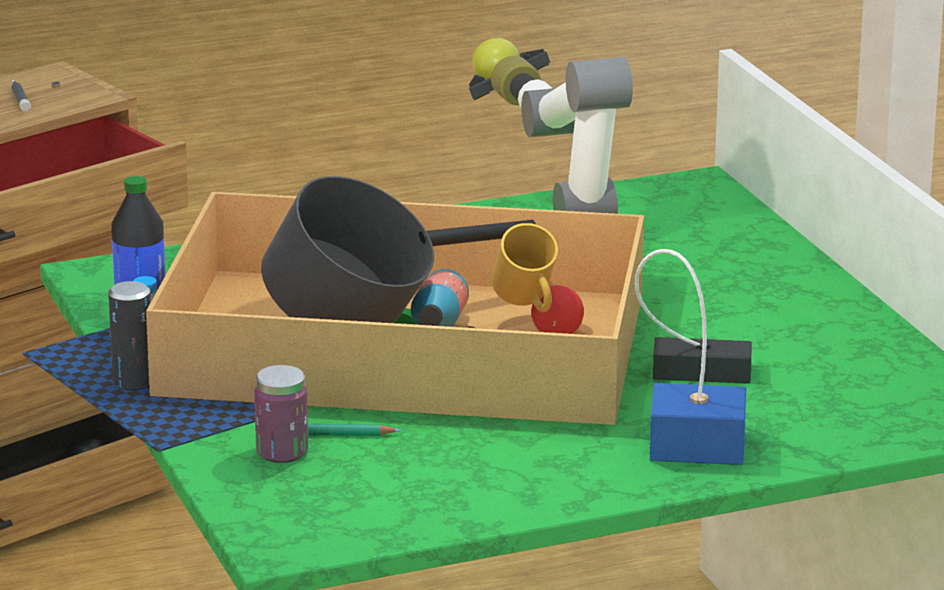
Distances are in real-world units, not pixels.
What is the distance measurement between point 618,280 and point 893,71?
1693 millimetres

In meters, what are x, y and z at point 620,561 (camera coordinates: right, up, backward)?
(0.241, -0.432, -5.077)

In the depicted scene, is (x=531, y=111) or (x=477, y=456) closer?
(x=477, y=456)

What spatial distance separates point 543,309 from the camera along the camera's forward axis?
409.2cm

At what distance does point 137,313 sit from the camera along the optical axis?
3.99m

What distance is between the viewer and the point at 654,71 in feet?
23.50

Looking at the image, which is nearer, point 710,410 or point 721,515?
point 710,410

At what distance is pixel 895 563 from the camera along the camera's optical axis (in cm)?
438.6

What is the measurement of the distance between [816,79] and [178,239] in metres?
1.66

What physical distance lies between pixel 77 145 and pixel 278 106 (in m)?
1.86

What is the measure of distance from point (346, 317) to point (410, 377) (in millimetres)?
135

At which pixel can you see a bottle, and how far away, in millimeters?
(440, 299), 4093 millimeters

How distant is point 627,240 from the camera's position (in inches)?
168.27

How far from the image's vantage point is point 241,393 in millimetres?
4003

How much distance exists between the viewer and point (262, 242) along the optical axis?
4349 mm

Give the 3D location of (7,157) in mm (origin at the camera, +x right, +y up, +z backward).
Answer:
(-747, 221, -5034)

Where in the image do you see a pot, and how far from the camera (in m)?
(355, 252), 4.207 m

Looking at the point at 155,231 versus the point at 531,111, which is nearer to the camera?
the point at 155,231

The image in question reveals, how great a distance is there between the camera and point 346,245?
165.54 inches
